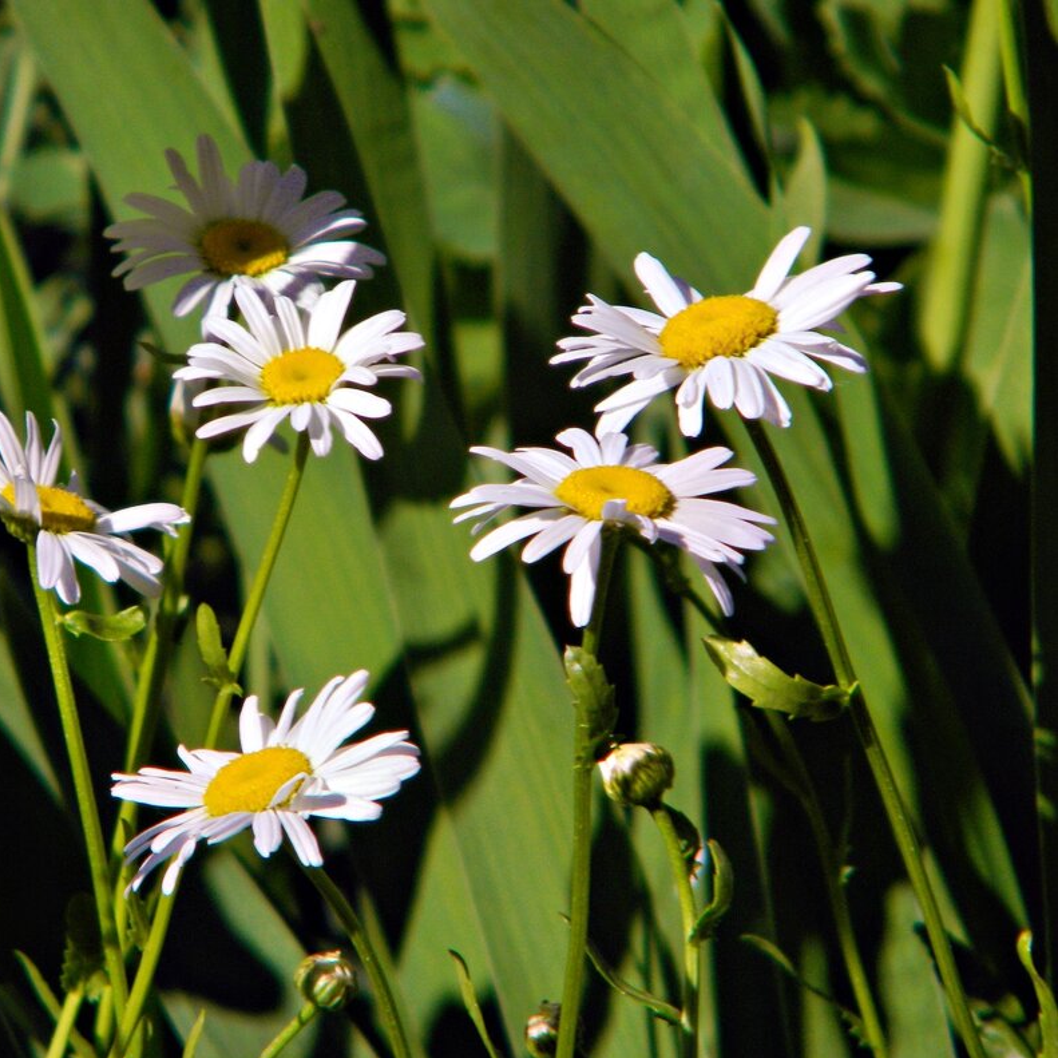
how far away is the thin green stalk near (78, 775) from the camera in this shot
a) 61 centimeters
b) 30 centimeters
b
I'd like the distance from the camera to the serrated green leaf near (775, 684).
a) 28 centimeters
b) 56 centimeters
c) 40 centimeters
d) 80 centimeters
a
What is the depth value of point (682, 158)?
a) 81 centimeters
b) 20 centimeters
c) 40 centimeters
c
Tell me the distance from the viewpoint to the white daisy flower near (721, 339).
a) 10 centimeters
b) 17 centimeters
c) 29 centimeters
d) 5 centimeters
c
